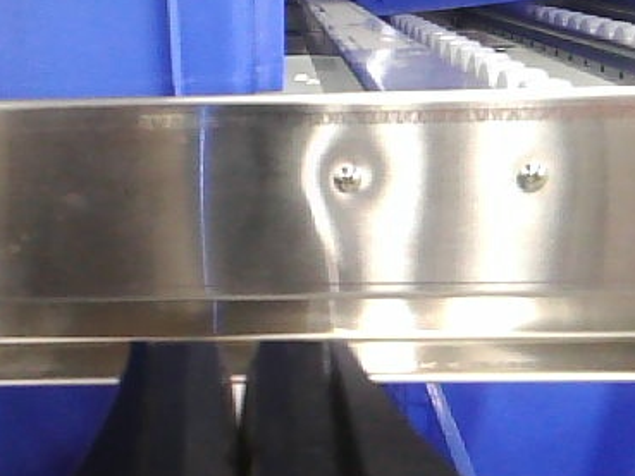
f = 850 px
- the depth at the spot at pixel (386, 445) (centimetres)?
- Somewhere near 9.0 centimetres.
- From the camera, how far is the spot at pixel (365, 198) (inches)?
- It's about 10.7 inches away.
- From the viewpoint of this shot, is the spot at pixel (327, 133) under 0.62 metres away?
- yes
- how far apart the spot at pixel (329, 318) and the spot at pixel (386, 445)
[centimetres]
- Around 19.5 centimetres, point to point.
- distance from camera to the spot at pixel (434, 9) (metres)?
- Close to 0.855 metres.
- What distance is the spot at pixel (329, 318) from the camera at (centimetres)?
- Depth: 28.5 centimetres.
